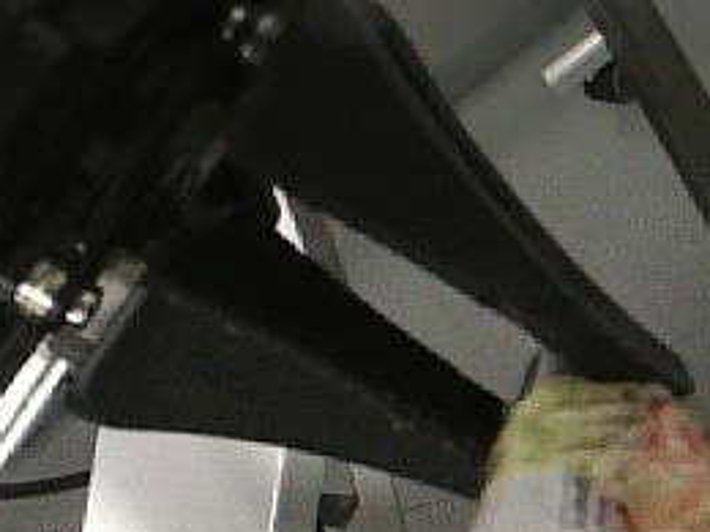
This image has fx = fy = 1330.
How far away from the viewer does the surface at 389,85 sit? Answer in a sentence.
From the viewpoint of this photo, the surface at 389,85 is 16.0 cm away.
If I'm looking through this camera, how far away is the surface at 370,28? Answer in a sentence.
The estimated depth of the surface at 370,28 from the camera is 16.0 cm.
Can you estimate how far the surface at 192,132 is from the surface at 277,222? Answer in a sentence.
A straight line from the surface at 277,222 to the surface at 192,132 would be 3.2 cm long.
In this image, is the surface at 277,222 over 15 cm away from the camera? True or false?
True
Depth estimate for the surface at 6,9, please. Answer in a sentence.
The surface at 6,9 is at a depth of 15.0 cm.
